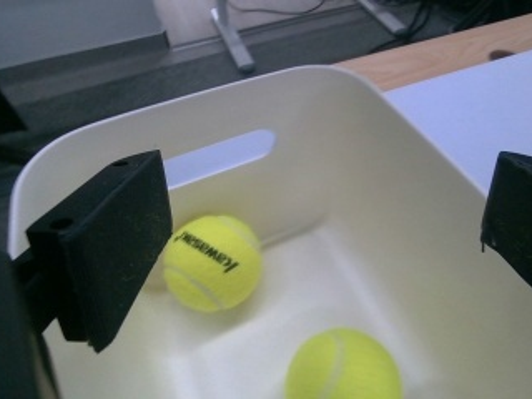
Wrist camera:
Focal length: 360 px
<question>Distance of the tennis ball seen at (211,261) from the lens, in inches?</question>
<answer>9.1 in</answer>
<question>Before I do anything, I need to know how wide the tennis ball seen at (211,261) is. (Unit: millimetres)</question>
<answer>63 mm</answer>
